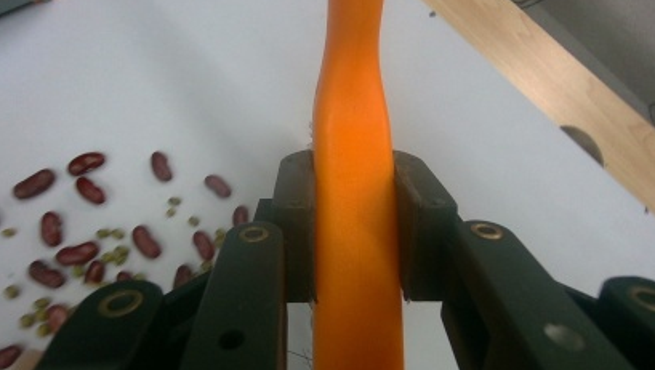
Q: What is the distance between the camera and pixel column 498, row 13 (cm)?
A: about 29.2 centimeters
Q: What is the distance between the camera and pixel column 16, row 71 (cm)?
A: about 16.9 centimeters
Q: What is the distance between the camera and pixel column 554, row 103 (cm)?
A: about 27.5 centimeters
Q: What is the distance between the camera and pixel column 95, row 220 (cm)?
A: about 15.7 centimeters
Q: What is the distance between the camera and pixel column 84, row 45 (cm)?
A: about 18.1 centimeters
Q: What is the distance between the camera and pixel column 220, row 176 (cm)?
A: about 17.6 centimeters
